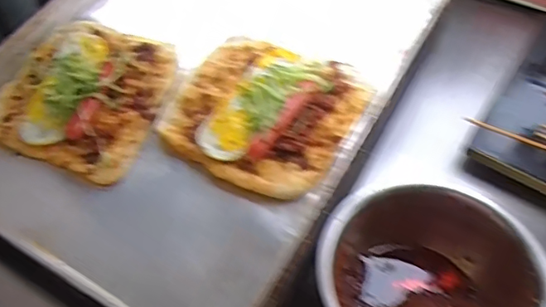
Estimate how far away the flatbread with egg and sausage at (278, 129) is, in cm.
53.4
